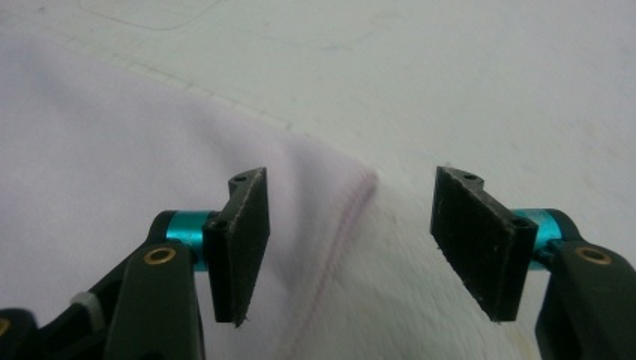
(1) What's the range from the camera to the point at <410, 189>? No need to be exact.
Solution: 0.14 m
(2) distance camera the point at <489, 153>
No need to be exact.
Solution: 0.15 m
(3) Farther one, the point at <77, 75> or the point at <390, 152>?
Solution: The point at <77, 75>
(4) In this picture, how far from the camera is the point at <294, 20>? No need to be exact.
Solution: 0.23 m
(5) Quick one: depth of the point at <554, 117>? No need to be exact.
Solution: 0.15 m
